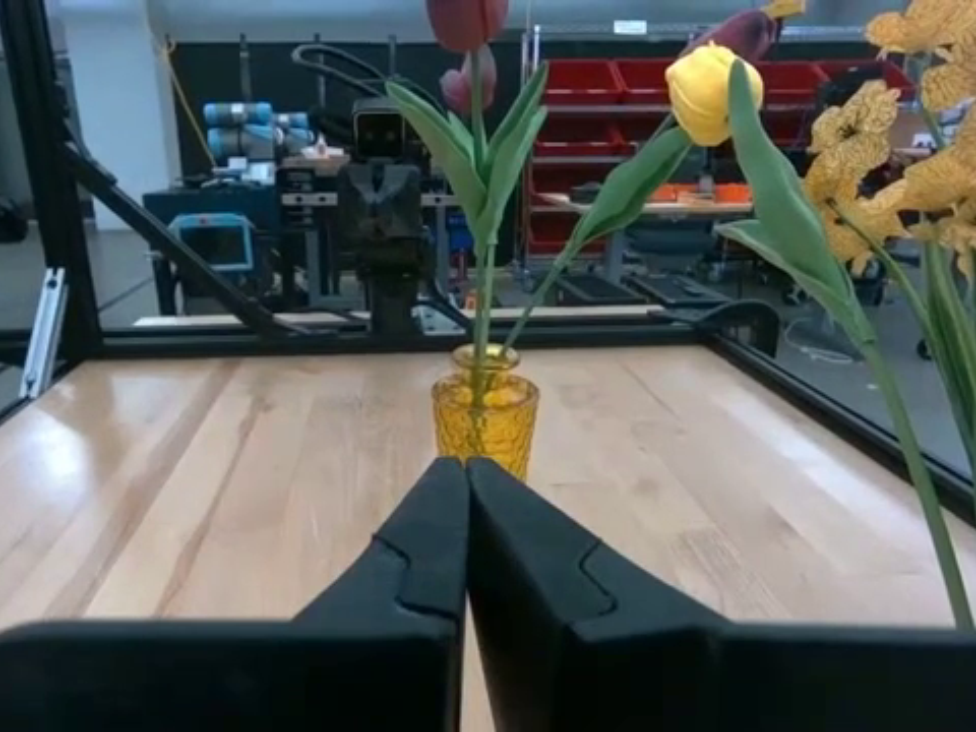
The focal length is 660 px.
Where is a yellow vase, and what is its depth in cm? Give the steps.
Location: (476, 434)
Opposite edges: (434, 400), (534, 417)
Span in pixels = sqrt((534 - 434)^2 + (417 - 400)^2) = 101 px
Actual span ≈ 6.8 cm
Distance = focal length * actual span / span in pixels = 660 * 6.8 / 101 = 44.4 cm
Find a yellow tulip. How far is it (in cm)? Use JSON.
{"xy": [698, 74], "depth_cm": 29.3}
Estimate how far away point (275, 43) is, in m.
4.208
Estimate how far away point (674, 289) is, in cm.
232.8
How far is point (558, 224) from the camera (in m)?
3.914
